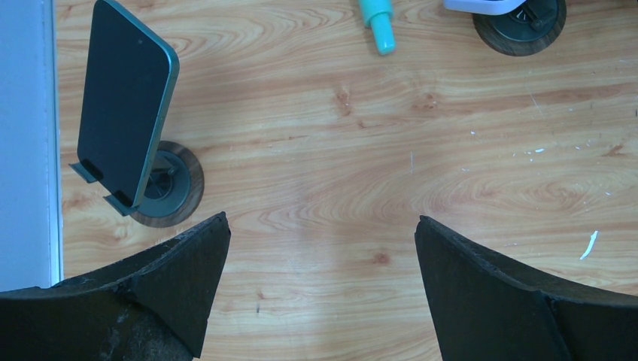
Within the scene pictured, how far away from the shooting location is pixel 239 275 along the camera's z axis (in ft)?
1.12

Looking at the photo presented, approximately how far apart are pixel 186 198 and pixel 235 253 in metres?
0.08

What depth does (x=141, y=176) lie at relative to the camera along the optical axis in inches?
9.76

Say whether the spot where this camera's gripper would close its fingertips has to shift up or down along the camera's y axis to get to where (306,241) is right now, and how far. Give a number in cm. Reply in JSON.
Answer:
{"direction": "down", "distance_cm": 4.3}

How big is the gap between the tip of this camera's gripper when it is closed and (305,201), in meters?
0.19

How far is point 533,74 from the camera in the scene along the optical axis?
339 mm

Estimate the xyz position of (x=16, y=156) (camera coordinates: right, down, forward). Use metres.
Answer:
(-0.343, -0.030, 0.358)

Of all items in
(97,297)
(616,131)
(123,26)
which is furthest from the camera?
(616,131)

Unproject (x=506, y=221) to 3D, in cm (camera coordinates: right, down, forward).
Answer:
(18.6, 3.8, 33.0)

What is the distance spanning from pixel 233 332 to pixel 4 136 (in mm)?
323

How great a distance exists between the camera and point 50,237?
0.38 meters

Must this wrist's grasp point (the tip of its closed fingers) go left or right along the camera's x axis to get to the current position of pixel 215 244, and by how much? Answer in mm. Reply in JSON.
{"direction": "left", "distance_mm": 42}

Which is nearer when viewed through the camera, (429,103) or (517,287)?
(517,287)

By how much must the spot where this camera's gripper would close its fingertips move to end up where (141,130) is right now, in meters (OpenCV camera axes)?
(-0.128, -0.055, 0.080)

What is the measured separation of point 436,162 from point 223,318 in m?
0.28

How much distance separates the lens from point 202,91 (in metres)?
0.36

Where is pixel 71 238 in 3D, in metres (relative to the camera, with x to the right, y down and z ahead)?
(-0.278, 0.060, 0.353)

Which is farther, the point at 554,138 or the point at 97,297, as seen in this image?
the point at 554,138

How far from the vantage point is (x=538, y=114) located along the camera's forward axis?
0.34 metres

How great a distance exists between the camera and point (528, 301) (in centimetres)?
7.0

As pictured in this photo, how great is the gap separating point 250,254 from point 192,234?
239mm

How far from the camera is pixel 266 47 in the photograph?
0.36 meters

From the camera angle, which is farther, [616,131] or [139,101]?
[616,131]

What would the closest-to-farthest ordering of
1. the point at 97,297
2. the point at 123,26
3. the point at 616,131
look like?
1. the point at 97,297
2. the point at 123,26
3. the point at 616,131

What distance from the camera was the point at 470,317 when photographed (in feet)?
0.31

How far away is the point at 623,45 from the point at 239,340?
505 millimetres

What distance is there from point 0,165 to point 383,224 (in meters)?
0.41
